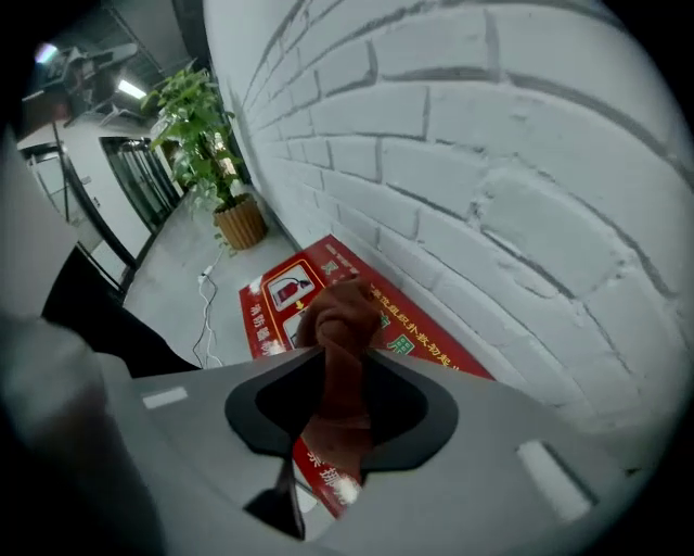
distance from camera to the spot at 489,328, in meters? Somewhere near 0.150 meters.
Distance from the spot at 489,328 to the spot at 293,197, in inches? Looks like 25.8 inches.
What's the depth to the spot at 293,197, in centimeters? It's 56.2 centimeters away.
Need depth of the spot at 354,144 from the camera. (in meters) The camera is 0.184 meters from the spot at 354,144.
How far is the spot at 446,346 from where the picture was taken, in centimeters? Somewhere near 13.2 centimeters.
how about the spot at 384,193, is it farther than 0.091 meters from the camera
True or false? True
